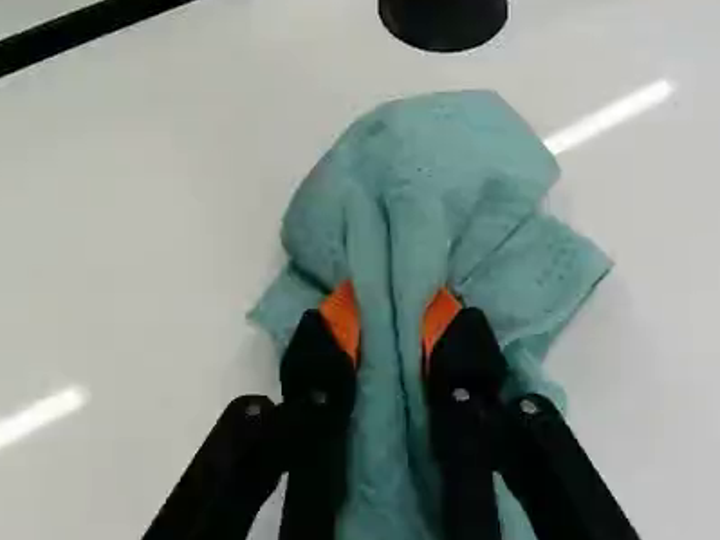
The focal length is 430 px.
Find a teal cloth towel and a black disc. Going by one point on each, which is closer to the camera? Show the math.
Teal cloth towel: pixel (424, 197), depth ≈ 14.8 cm
Black disc: pixel (437, 4), depth ≈ 30.1 cm
Compare the depths: 14.8 < 30.1
Answer: teal cloth towel
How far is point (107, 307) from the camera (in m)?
0.214
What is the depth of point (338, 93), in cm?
27.1
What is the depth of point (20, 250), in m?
0.226
